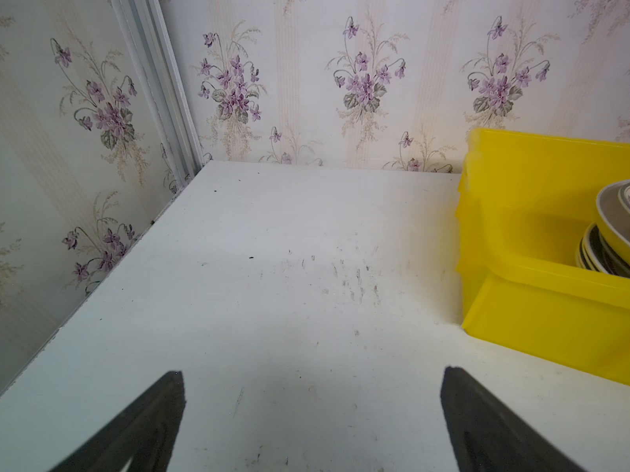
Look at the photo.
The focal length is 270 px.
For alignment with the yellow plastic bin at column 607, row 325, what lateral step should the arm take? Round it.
Probably 0.20 metres right.

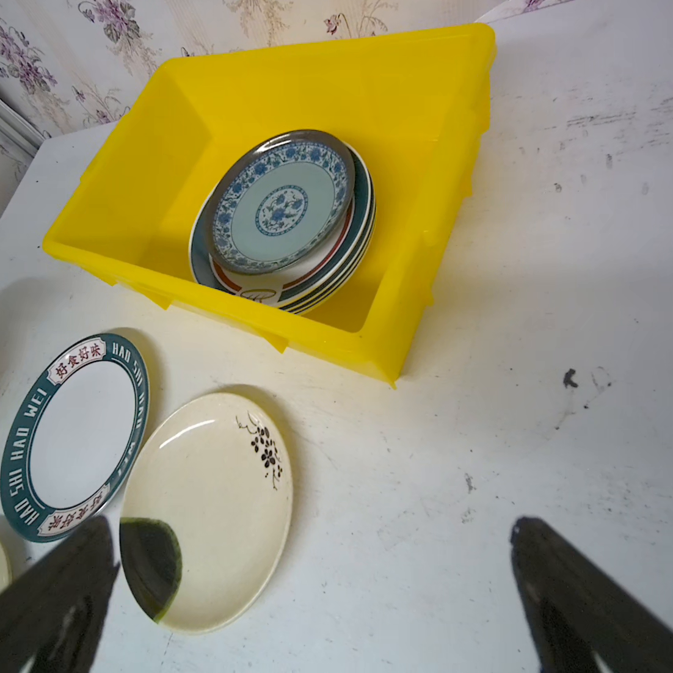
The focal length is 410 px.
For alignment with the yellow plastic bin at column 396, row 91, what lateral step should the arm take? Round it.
Probably 0.08 metres right.

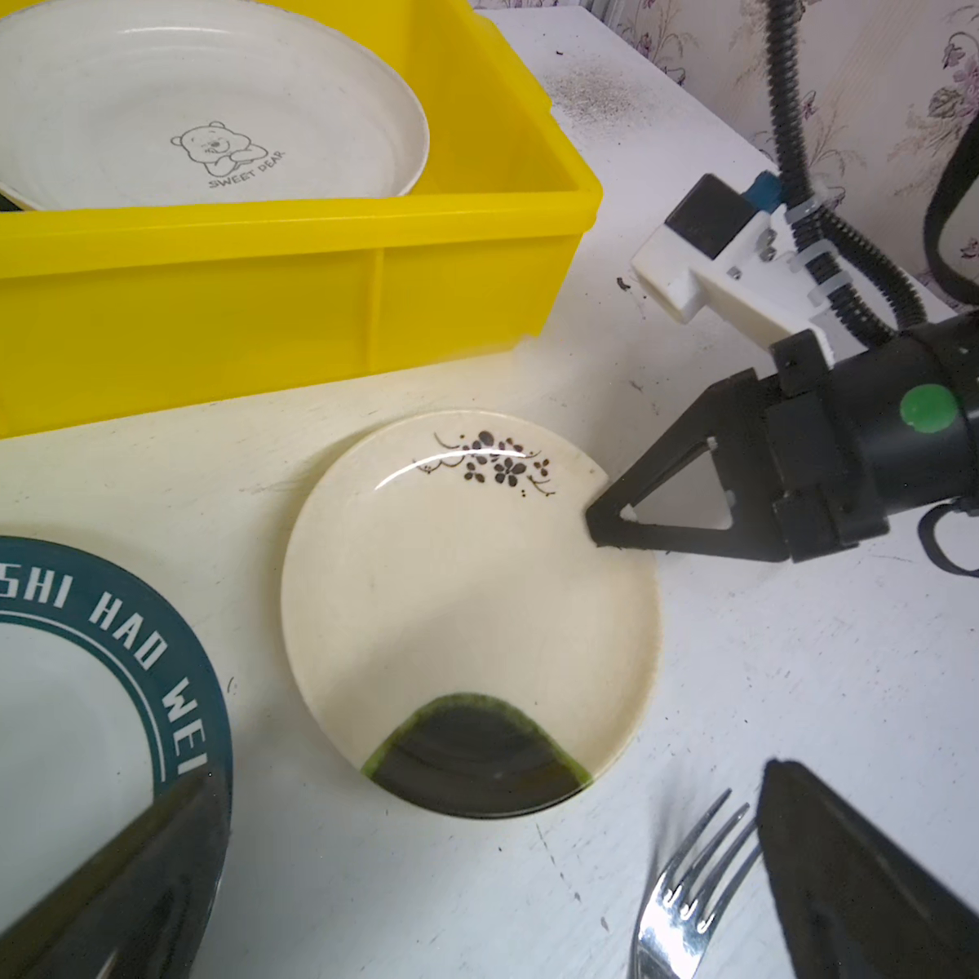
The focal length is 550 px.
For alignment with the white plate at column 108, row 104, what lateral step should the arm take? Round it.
Probably 0.19 metres left.

